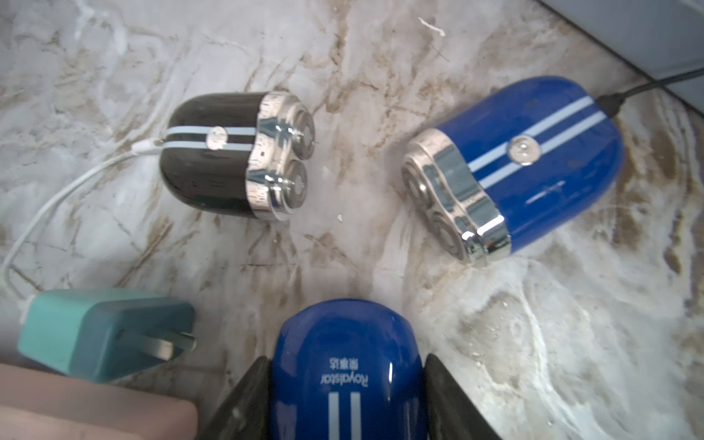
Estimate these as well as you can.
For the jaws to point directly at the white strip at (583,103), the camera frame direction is up.
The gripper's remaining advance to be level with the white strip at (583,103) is 4 centimeters.
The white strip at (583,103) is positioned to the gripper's right.
